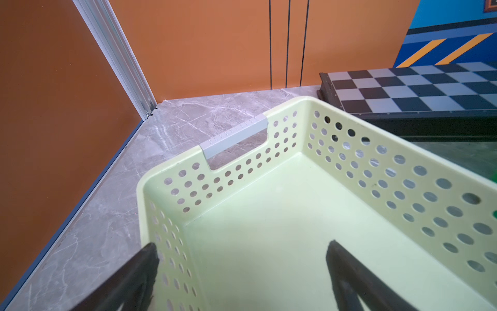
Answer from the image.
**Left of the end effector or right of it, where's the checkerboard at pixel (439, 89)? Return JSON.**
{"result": "right"}

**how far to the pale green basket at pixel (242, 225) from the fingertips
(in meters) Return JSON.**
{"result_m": 0.105}

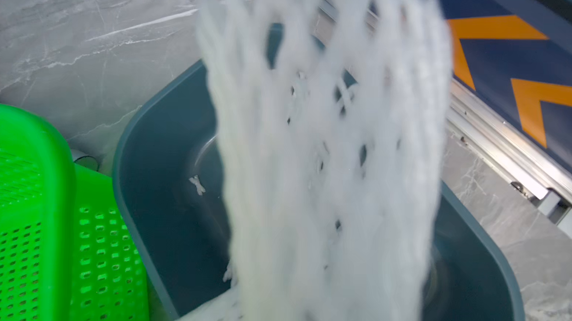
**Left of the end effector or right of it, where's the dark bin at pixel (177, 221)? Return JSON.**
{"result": "left"}

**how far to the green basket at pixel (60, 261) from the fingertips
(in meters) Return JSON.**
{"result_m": 0.130}

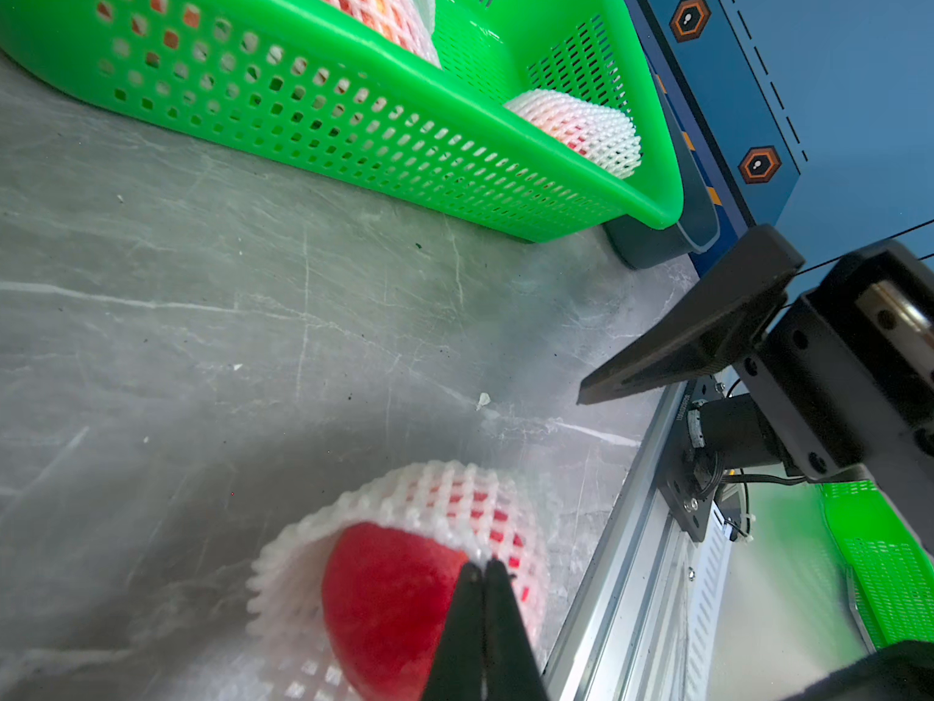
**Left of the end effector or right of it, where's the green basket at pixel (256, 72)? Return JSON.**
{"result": "left"}

